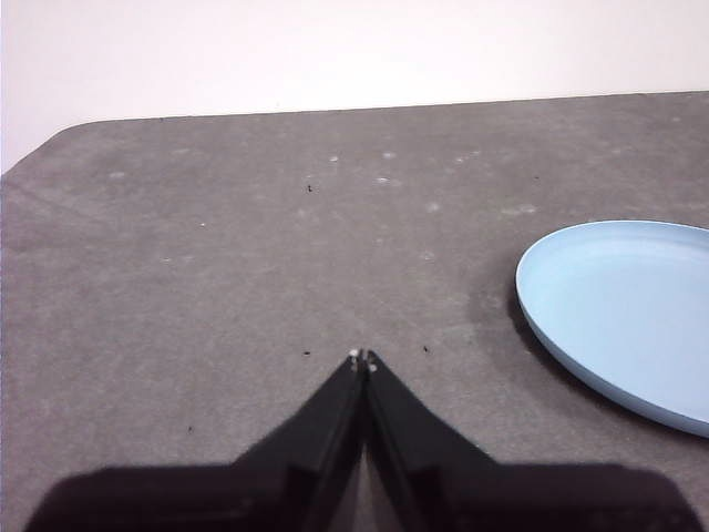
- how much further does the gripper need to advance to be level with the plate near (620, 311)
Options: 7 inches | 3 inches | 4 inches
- 7 inches
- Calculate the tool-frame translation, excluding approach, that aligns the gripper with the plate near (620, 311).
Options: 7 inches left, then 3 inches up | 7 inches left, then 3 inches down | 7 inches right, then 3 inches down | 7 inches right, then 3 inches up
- 7 inches right, then 3 inches down
